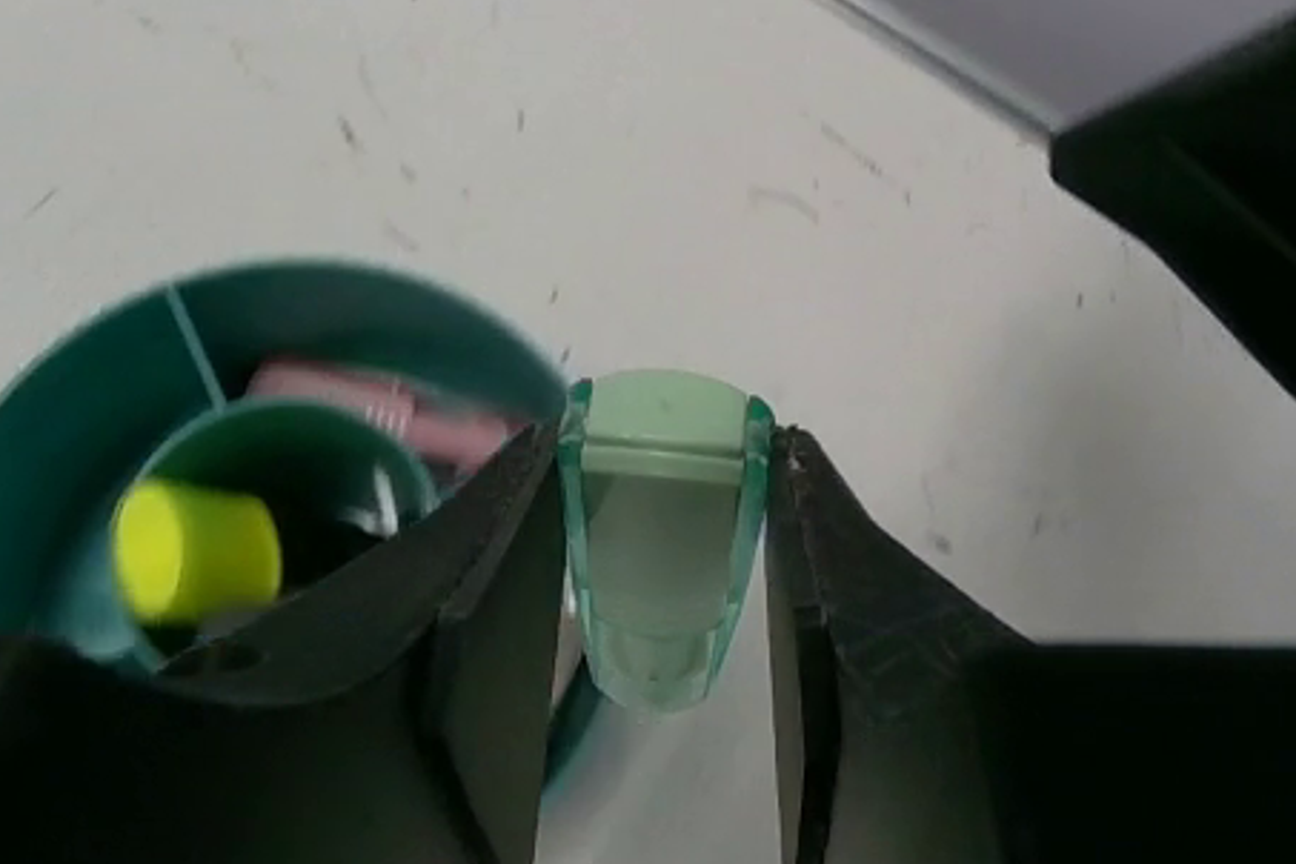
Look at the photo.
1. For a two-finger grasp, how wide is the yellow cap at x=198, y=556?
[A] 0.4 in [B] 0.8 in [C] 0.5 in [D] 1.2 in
D
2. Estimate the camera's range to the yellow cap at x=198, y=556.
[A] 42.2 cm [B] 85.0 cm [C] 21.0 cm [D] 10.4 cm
C
